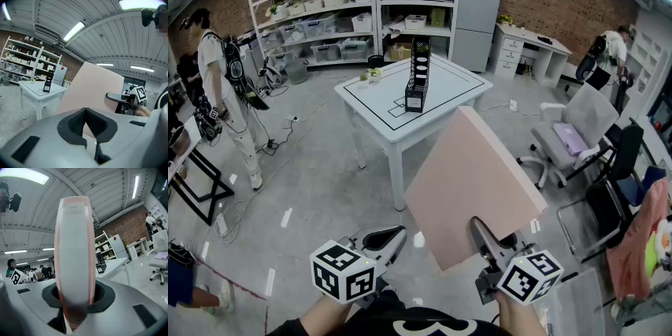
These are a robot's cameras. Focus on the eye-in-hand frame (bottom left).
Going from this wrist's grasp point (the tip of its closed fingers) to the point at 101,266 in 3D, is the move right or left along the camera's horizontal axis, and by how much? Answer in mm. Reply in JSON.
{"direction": "right", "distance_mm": 296}

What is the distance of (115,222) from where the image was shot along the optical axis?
2.69 m

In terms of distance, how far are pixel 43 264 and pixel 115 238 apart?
7574mm

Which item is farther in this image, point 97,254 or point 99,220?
point 99,220

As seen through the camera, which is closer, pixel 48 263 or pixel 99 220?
pixel 99 220

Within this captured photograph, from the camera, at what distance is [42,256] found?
4265mm

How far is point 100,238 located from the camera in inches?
122.32

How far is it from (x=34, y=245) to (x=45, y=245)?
0.80 metres

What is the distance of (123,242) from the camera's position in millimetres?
2650

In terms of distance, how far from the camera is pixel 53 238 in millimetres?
2694

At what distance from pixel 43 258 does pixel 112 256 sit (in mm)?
6314

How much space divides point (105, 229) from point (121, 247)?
160.1 centimetres

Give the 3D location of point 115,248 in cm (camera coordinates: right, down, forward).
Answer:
(163.4, -15.8, 236.7)

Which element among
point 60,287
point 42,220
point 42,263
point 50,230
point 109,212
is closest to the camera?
point 60,287

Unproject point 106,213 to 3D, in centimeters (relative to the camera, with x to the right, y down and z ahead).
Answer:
(136.8, -229.8, 241.9)

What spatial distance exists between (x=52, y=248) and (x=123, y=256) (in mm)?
4382

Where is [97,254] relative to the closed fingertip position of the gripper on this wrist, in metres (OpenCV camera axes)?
(0.275, -0.002, 0.800)

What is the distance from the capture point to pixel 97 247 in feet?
10.72

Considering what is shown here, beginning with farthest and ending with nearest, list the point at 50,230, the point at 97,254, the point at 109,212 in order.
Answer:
the point at 109,212 > the point at 50,230 > the point at 97,254

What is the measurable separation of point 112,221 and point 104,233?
1.34 m

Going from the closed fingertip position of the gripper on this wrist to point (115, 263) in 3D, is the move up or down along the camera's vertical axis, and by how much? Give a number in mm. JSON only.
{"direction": "down", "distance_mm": 169}

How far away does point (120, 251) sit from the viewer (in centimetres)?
225.2

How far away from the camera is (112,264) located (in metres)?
0.91

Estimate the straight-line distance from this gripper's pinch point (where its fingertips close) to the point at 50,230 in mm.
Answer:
2728

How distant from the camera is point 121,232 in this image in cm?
261.7

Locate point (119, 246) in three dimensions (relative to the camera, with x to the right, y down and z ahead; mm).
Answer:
(1808, -254, 2263)
